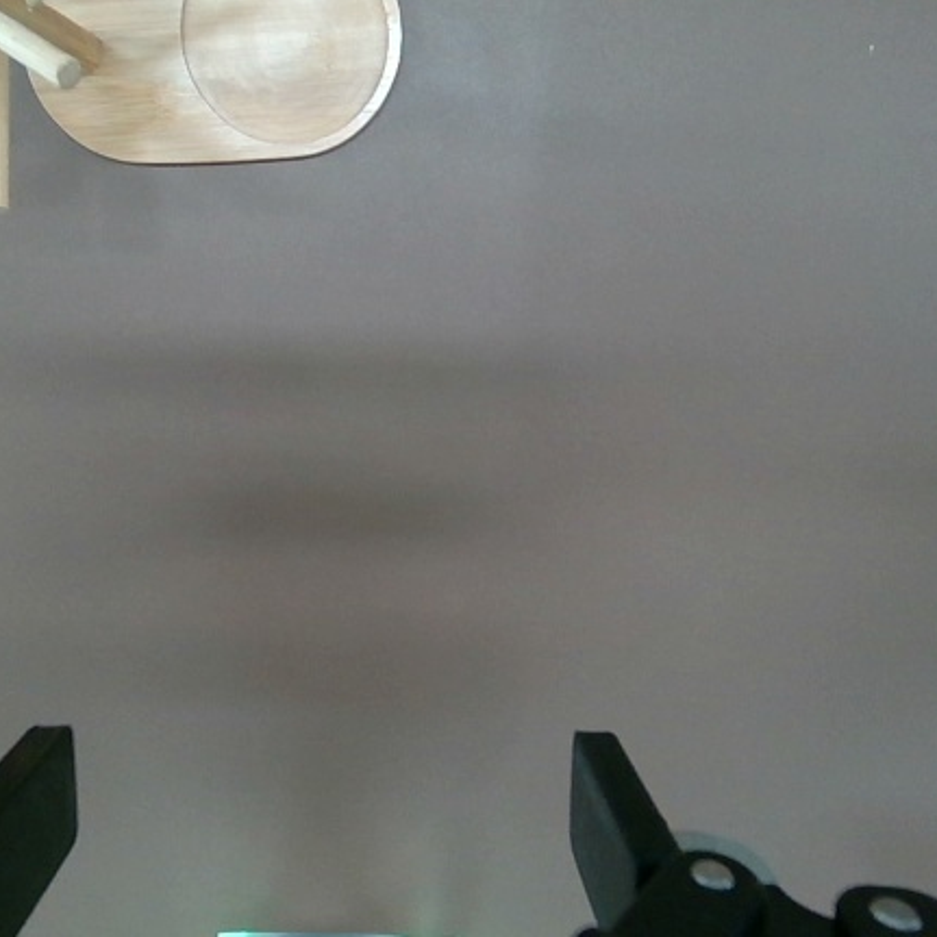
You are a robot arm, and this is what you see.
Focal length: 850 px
How far forward until the jaws are level with the rack at (233,35)?
A. 0.34 m
B. 0.09 m
C. 0.18 m
A
Does the end effector have to travel left to line up with the rack at (233,35)?
A. Yes
B. No
A
